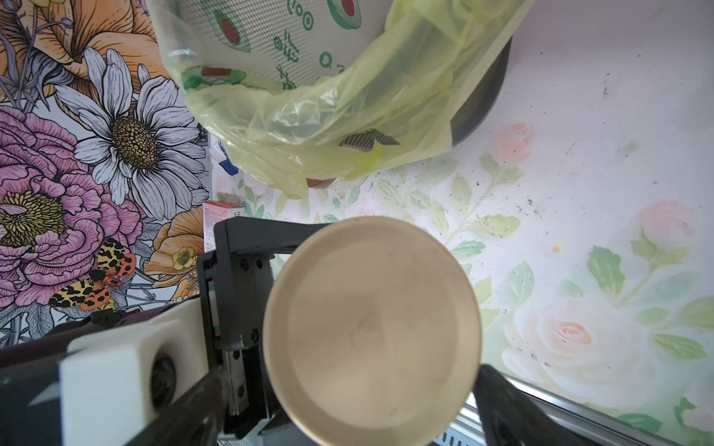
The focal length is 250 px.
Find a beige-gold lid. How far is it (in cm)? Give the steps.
Pixel: (373, 324)
Edge pixels: (263, 331), (481, 331)
Apparent span = 481 - 263 = 218 px
Physical span ≈ 7.7 cm
Distance = focal length · physical span / apparent span = 250 · 7.7 / 218 = 8.8 cm
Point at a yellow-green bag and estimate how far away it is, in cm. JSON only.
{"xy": [383, 109], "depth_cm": 11.3}
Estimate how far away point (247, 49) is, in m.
0.221
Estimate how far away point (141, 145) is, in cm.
55.9
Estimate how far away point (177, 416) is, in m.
0.069
